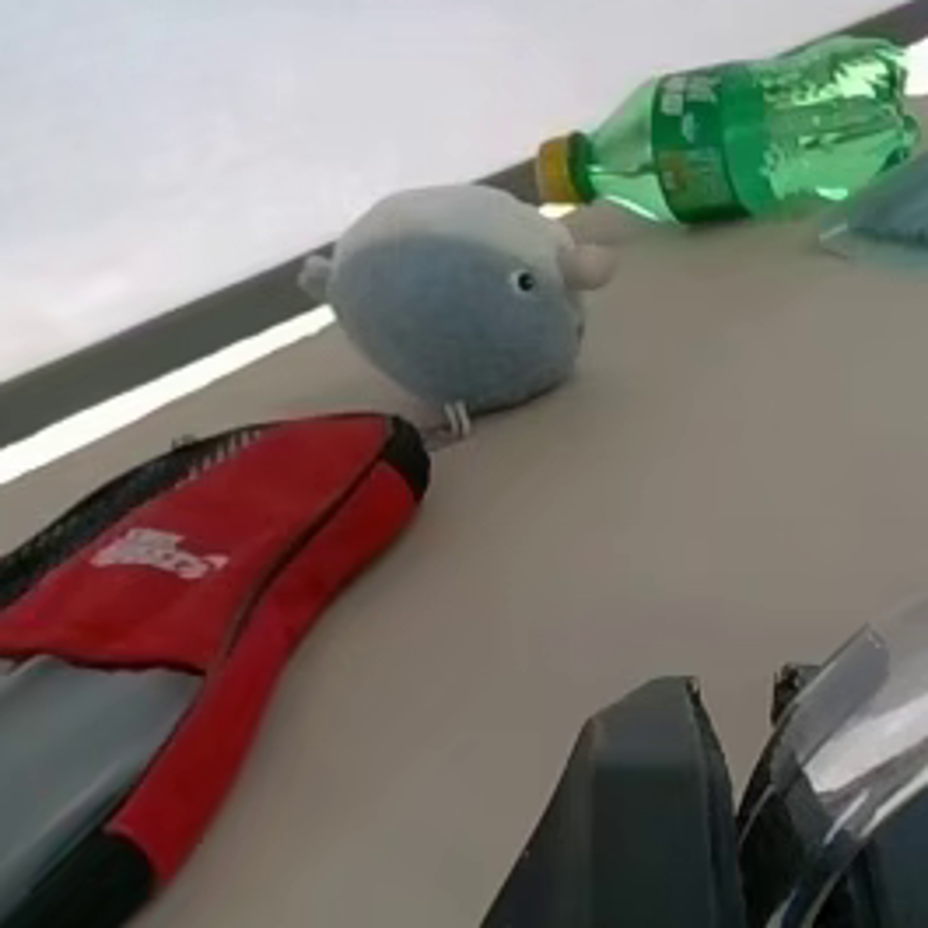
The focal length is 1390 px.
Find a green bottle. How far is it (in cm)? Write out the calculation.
Location: (744, 124)
Opposite edges: (572, 181), (907, 105)
Apparent span = sqrt((907 - 572)^2 + (181 - 105)^2) = 344 px
Real span ≈ 14.2 cm
Distance from the camera = focal length * real span / apparent span = 1390 * 14.2 / 344 = 57.4 cm
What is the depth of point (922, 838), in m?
0.073
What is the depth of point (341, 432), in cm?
38.5
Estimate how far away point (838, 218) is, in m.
0.509
